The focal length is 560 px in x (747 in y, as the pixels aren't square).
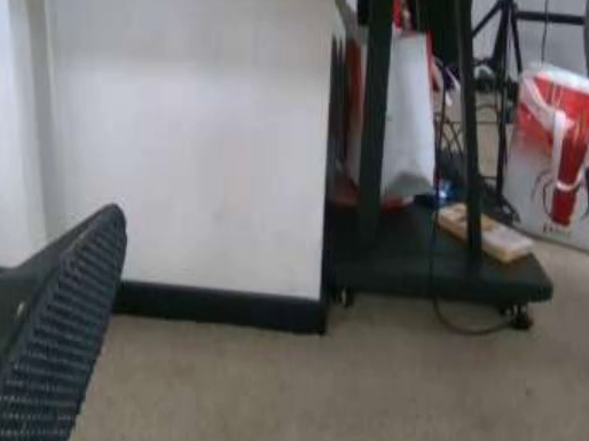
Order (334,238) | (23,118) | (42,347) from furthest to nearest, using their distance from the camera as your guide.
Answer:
(334,238) > (23,118) > (42,347)

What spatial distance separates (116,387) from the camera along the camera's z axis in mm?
840

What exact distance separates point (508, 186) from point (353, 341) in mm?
632

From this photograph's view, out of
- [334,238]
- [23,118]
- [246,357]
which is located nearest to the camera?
[23,118]

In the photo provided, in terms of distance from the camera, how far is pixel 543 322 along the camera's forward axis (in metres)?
1.062

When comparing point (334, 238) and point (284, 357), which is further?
point (334, 238)

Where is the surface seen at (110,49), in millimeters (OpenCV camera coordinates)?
(-283, -198, 860)

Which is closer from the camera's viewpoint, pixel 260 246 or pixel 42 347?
pixel 42 347

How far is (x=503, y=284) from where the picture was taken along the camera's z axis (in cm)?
100.5

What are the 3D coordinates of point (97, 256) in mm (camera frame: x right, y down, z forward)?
(-34, 5, 99)

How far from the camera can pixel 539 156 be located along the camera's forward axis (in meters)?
1.310

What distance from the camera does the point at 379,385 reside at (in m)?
0.880

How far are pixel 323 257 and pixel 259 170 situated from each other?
0.576ft

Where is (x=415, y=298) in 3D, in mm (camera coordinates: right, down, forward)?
(237, 113, 1093)

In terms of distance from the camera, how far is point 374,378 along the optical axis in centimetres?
89.5

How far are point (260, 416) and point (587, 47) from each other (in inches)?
75.11

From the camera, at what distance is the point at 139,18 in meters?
0.846

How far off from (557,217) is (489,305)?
1.198 ft

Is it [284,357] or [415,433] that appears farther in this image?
[284,357]

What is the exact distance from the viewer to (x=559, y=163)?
1.281 m

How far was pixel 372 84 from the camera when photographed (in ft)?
3.213

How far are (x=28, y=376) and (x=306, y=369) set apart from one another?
83.9cm

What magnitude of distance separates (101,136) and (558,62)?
7.908 feet
